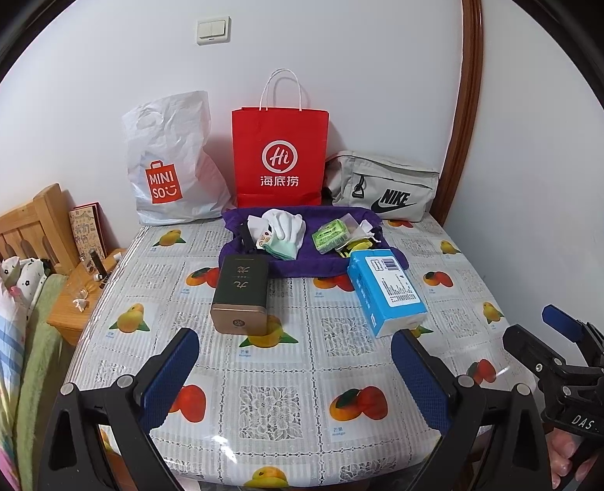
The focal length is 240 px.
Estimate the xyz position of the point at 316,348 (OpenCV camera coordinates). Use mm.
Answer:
(22, 153, 334)

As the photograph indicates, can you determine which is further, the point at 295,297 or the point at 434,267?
the point at 434,267

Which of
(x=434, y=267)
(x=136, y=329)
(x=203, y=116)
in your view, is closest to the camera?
(x=136, y=329)

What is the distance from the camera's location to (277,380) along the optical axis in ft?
0.939

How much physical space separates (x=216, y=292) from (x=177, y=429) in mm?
207

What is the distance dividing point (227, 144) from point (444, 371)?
0.703 metres

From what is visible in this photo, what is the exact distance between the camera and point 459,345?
0.341m

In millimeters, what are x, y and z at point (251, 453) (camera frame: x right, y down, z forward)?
(-59, 244, 198)

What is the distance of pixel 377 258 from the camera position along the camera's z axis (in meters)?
0.422

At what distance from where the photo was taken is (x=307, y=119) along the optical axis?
506 mm

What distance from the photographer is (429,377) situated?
0.229 feet

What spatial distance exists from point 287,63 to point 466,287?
0.733m

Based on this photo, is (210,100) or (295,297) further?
(210,100)

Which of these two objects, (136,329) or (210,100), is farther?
(210,100)

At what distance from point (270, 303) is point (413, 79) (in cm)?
76.4

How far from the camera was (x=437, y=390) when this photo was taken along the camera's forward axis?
0.063 m

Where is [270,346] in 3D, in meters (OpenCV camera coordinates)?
(-0.046, 0.150, 0.329)

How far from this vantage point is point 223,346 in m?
0.319

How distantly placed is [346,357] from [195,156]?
485 mm

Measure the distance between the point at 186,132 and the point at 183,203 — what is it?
0.167 metres

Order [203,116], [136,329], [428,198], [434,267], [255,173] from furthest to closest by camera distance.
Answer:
[428,198] → [255,173] → [434,267] → [203,116] → [136,329]

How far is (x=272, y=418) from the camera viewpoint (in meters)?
0.239

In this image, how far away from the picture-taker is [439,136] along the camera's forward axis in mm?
678
